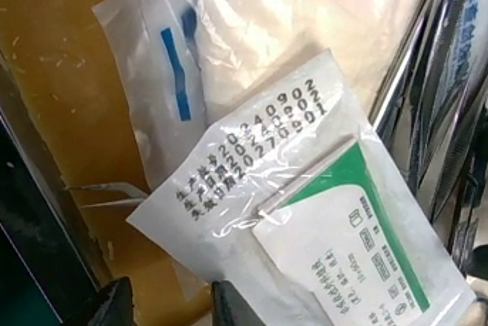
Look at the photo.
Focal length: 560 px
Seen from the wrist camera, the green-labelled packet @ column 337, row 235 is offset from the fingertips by 4.4 cm to the right.
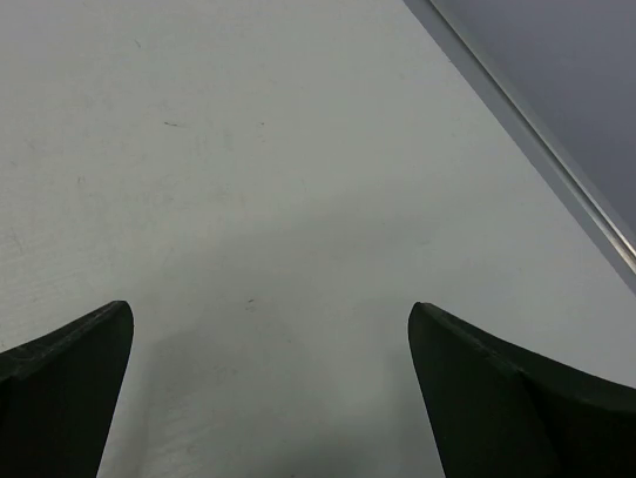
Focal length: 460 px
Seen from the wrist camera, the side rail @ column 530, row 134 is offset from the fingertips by 16.6 cm to the right.
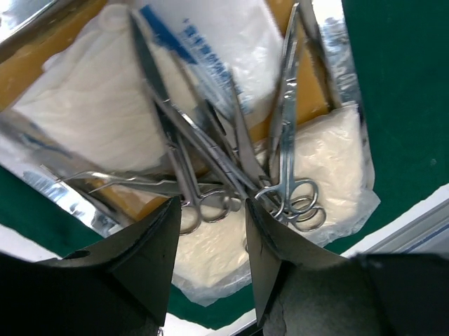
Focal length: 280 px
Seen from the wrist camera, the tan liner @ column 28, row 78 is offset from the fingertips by 8.7 cm to the left.
